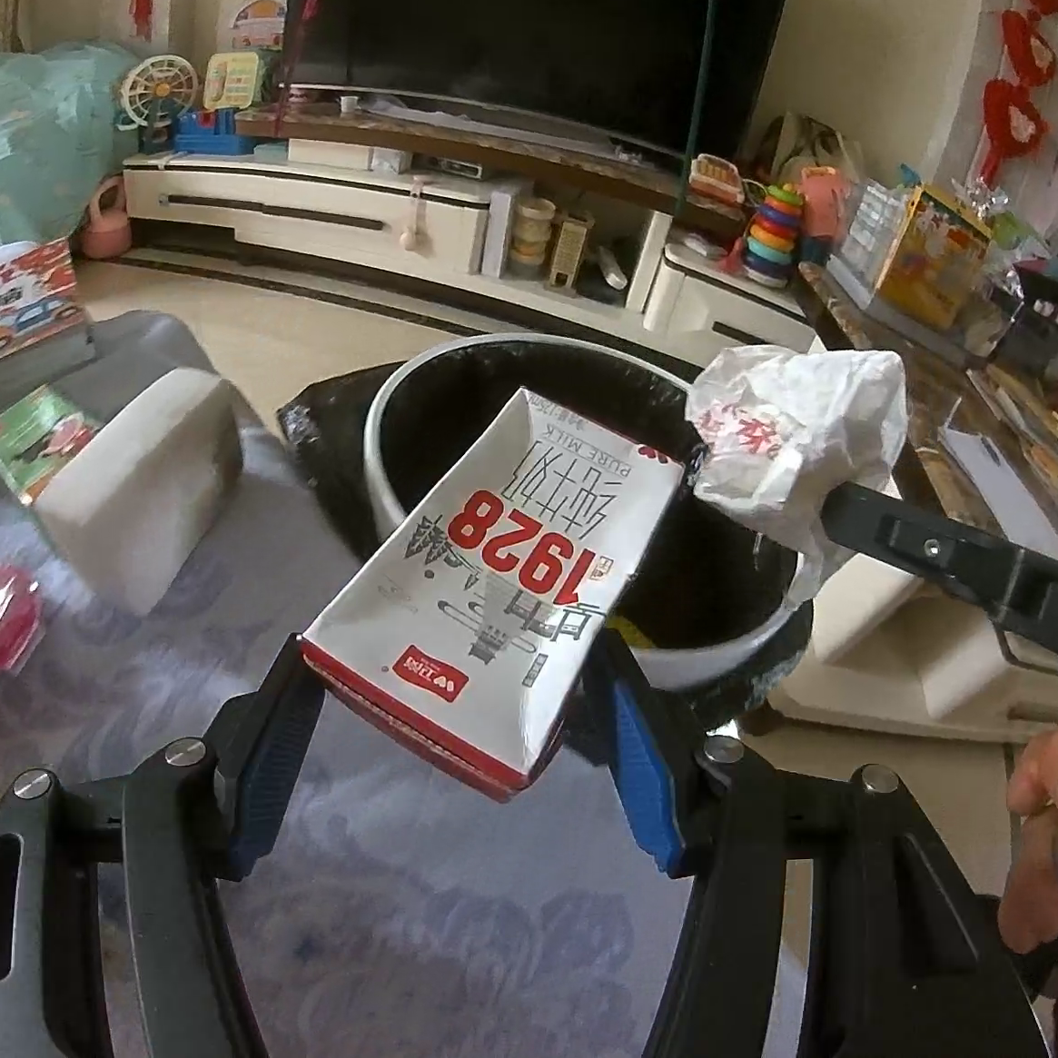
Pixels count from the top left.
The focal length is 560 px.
**Which way should a virtual pan shift the view, left or right, so that the green packet located at [39, 441] drifts toward the centre?**
left

**Is it false that the white foam block located at [139, 496] sits right of the photo's centre?**
yes

